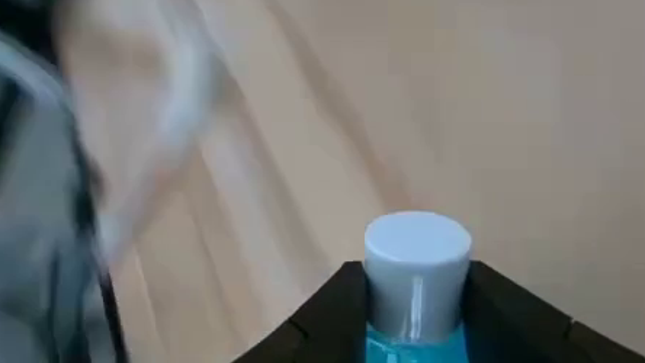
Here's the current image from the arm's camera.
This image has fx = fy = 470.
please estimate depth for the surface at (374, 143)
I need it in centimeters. 18.6 cm from the camera.
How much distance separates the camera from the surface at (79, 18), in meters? Roughly 0.470 m from the viewpoint.
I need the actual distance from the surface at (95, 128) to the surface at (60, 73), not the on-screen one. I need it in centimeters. approx 12.5 cm
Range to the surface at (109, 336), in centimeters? It's roughly 33.3 cm from the lens.
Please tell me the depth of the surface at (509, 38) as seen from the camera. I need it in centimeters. 14.9 cm or so.
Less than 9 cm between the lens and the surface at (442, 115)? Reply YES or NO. NO
